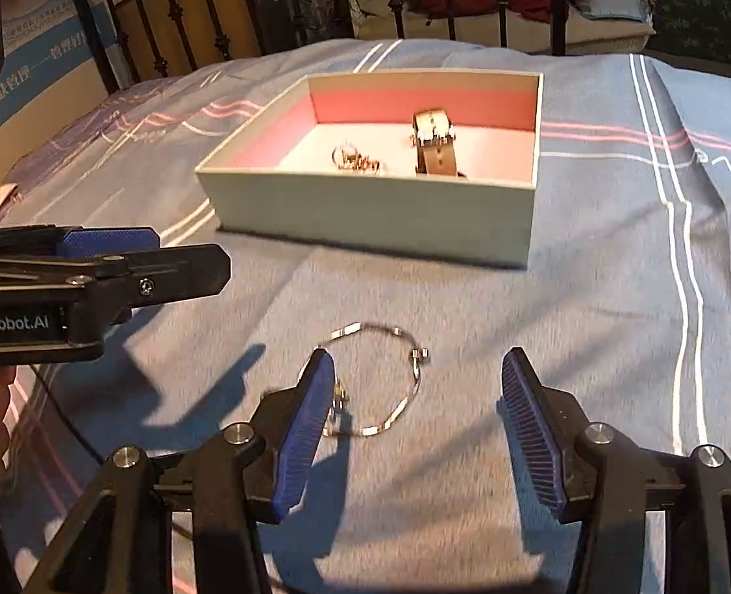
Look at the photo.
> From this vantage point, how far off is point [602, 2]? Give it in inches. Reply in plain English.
Its depth is about 34.4 inches.
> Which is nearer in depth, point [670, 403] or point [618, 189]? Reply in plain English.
Going with point [670, 403].
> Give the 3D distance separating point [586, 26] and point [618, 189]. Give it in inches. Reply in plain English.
About 46.6 inches.
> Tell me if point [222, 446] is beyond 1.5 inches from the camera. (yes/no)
yes
